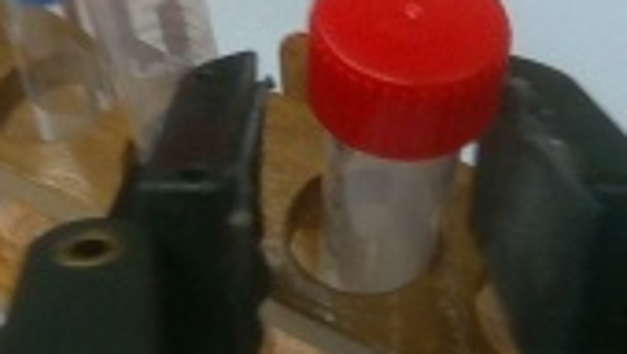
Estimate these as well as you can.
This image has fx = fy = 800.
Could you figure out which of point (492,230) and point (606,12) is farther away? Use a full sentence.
Of the pair point (492,230) and point (606,12), the one farther out is point (606,12).
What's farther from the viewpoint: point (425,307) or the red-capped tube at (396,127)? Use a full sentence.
Between point (425,307) and the red-capped tube at (396,127), the object deeper in the scene is point (425,307).
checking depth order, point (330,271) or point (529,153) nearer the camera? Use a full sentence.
Between point (330,271) and point (529,153), the one closer to the camera is point (529,153).
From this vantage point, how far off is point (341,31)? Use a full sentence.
Point (341,31) appears at a camera distance of 0.074 meters.
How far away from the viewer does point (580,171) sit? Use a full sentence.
The distance from the camera to point (580,171) is 0.074 meters.
